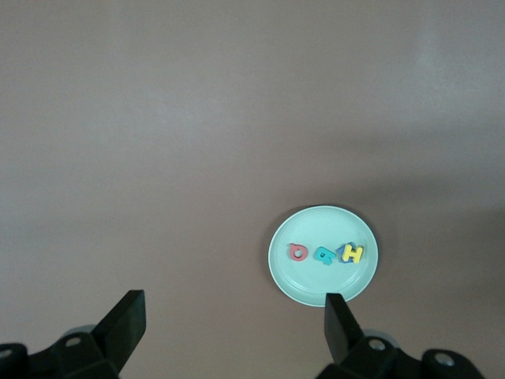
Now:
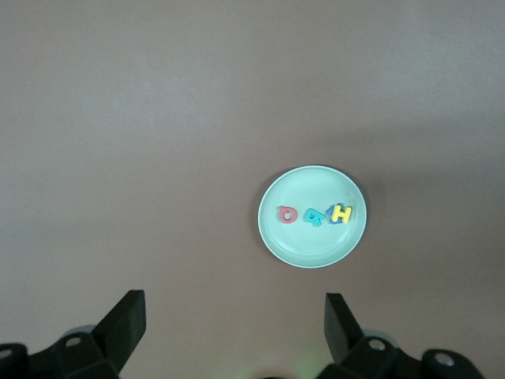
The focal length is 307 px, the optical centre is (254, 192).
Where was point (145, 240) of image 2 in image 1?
[155, 271]
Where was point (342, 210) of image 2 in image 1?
[353, 249]
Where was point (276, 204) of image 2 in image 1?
[287, 242]
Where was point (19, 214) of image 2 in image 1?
[33, 241]
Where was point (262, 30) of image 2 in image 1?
[278, 72]
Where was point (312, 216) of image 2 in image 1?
[322, 255]
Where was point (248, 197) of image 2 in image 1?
[258, 233]
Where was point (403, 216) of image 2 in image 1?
[415, 258]
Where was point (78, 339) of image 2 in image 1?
on the gripper
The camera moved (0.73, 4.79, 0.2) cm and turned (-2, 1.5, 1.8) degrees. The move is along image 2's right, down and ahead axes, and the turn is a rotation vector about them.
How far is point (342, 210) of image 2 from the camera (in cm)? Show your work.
Match in image 1: (353, 249)
Lens distortion: small
Corrected for the turn = (353, 249) rotated by (2, -1.5, -1.8) degrees = (345, 235)
Parallax in y = 235 - 210 = 25 px
Pixels from centre = 235 - 192 = 43 px
Depth = (focal length * move down - pixels from centre * move ahead) / parallax = (307 * 4.79 - 43 * 0.2) / 25 = (1470.53 - 8.6) / 25 = 1461.93 / 25 = 58.5 cm
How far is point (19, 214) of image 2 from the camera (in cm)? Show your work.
Match in image 1: (33, 241)
Lens distortion: small
Corrected for the turn = (33, 241) rotated by (2, -1.5, -1.8) degrees = (23, 238)
Parallax in y = 238 - 214 = 24 px
Pixels from centre = 238 - 192 = 46 px
Depth = (focal length * move down - pixels from centre * move ahead) / parallax = (307 * 4.79 - 46 * 0.2) / 24 = (1470.53 - 9.2) / 24 = 1461.33 / 24 = 60.9 cm
